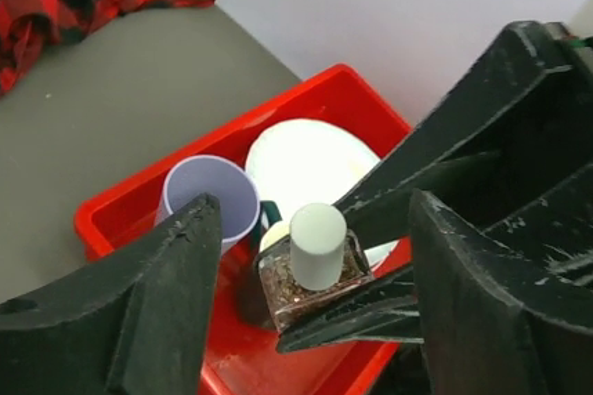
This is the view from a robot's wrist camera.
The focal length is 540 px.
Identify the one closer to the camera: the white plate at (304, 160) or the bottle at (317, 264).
The nearer one is the bottle.
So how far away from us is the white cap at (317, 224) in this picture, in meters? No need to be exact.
0.15 m, roughly.
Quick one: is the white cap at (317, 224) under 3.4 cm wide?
yes
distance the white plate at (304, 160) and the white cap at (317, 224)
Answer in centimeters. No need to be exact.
I get 54 cm.
